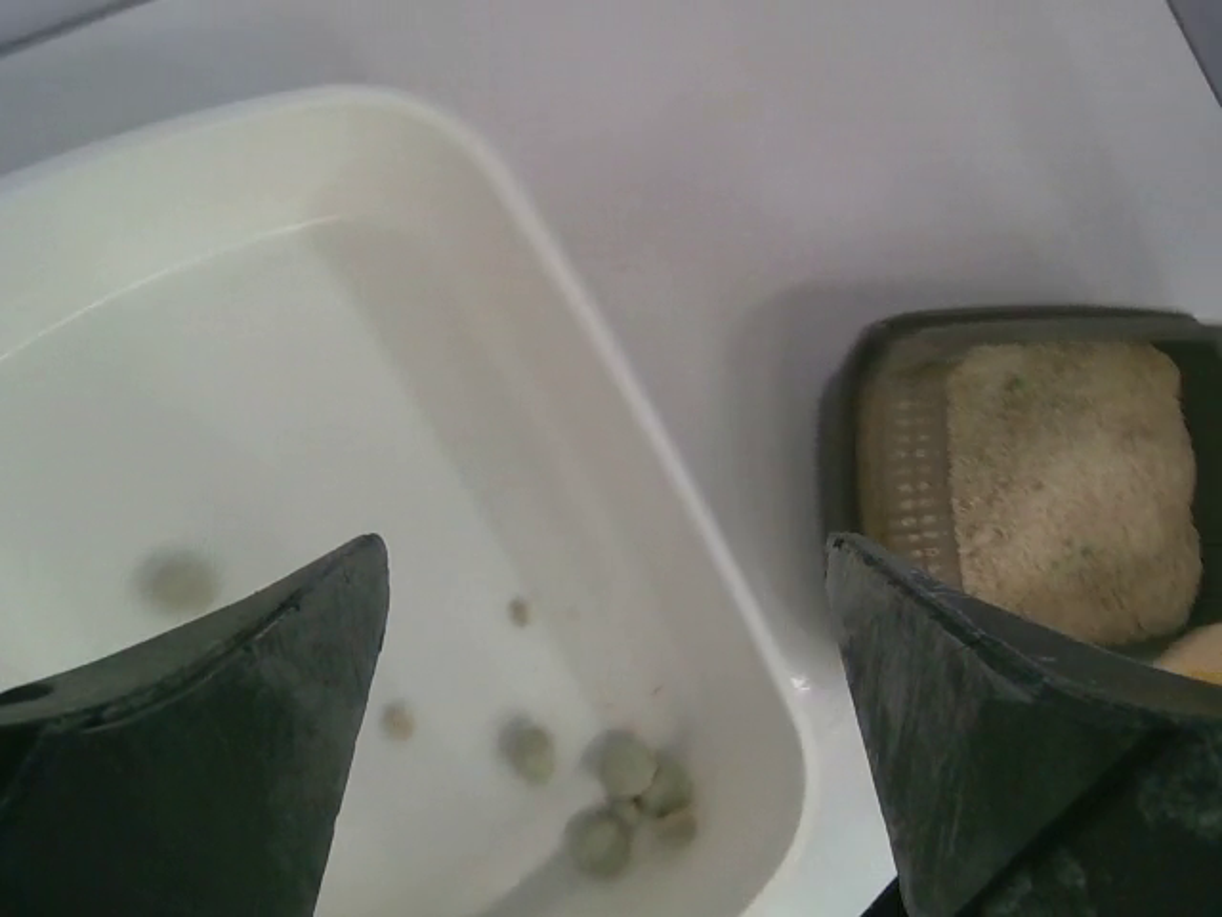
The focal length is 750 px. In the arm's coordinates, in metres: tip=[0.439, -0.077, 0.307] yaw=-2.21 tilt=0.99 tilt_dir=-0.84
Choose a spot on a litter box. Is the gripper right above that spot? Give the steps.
Litter box: pixel (298, 329)
Where the gripper would land: (466, 536)
Error right in the image ≈ -0.093 m
Error up in the image ≈ 0.115 m
Image right, in the arm's axes = (cos(yaw), sin(yaw)) = (cos(-2.21), sin(-2.21)) = (-0.597, -0.803)
Image up, in the arm's axes = (-sin(yaw), cos(yaw)) = (0.803, -0.597)
Move = error right × image right + error up × image up = -0.093 × (-0.597, -0.803) + 0.115 × (0.803, -0.597) = (0.148, 0.006) m
Goal = tip + move = (0.439, -0.077) + (0.148, 0.006) = (0.587, -0.071) m
Length of the move = √(0.148² + 0.006²) = 0.148 m
Lined up (within 0.02 m)? 0.148 ≥ 0.02, so no
